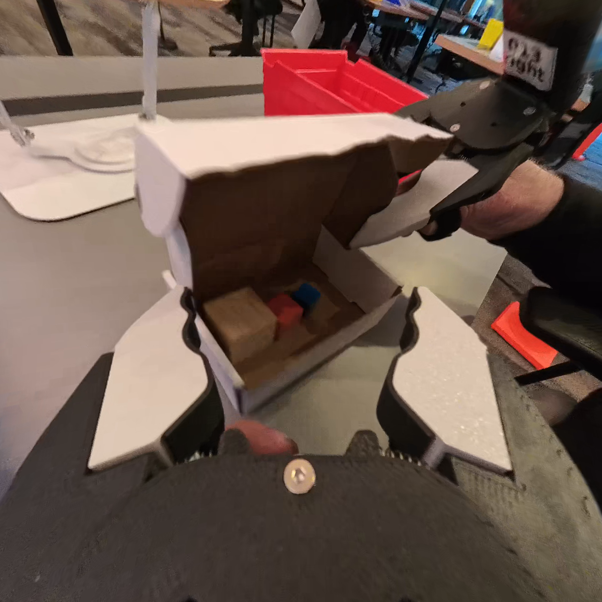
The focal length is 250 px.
The point at 215,291 is how far from the camera?
Answer:
Approximately 0.180 meters.
Where along the depth axis is the point at 20,148, counting from the camera?
Answer:
The depth is 0.283 meters.
How much is the distance from the point at 215,291 to the point at 408,36?
Answer:
Estimated: 4.600 meters.
